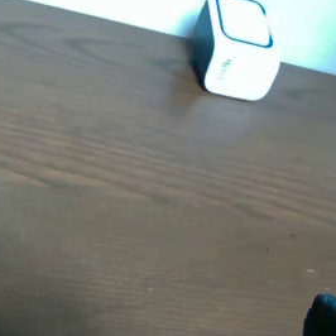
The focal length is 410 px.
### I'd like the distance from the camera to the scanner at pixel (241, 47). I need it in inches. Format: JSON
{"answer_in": 19.5}

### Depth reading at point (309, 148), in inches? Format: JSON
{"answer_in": 19.8}

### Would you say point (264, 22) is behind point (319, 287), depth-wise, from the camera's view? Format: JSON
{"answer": true}

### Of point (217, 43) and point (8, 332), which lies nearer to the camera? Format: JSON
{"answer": "point (8, 332)"}

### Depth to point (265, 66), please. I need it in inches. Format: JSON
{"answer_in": 20.0}

